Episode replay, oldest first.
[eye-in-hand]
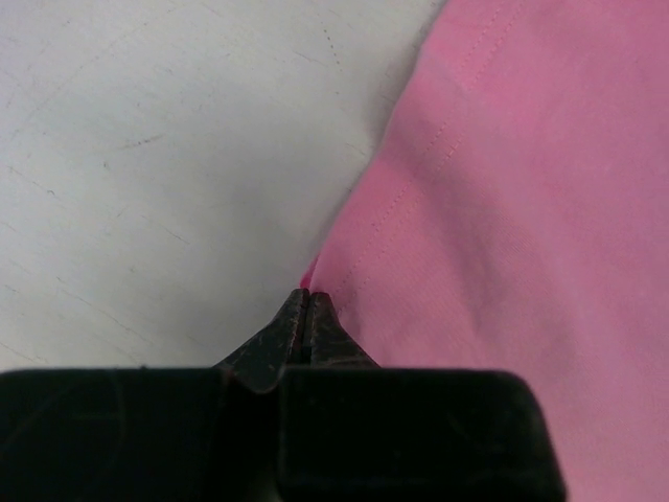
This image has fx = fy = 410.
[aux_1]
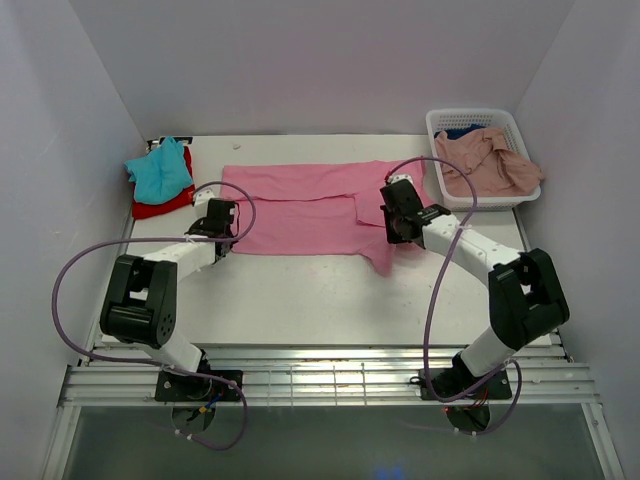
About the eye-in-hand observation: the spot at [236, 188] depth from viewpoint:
6 inches.
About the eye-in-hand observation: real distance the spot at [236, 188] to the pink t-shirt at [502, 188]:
4 inches.
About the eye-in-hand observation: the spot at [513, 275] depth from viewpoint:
6 inches.
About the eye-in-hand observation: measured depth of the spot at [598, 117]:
6 inches.
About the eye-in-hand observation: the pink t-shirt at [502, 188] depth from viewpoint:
6 inches.
